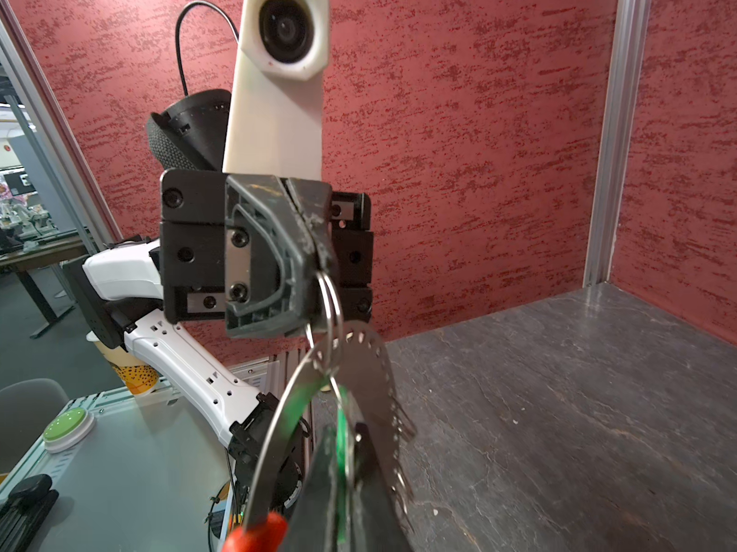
Operator: How far back from the lens is the spot at pixel (92, 516)?
A. 279 mm
B. 731 mm
C. 452 mm
Robot: C
Operator: Is the spot at pixel (65, 176) or the spot at pixel (536, 163) the nearer one?
A. the spot at pixel (536, 163)
B. the spot at pixel (65, 176)
Robot: B
Operator: distance camera the spot at pixel (517, 57)
A. 596 mm
B. 292 mm
Robot: A
Operator: How much is the distance from the spot at pixel (92, 471) to the spot at pixel (517, 57)?
A. 1051 mm
B. 711 mm
Robot: A
Operator: The spot at pixel (620, 424) closer than the spot at pixel (609, 73)?
A. Yes
B. No
Robot: A
Operator: How much distance separates the camera from the spot at pixel (92, 471)?
A. 281 mm
B. 519 mm
C. 1775 mm
D. 960 mm
Robot: B
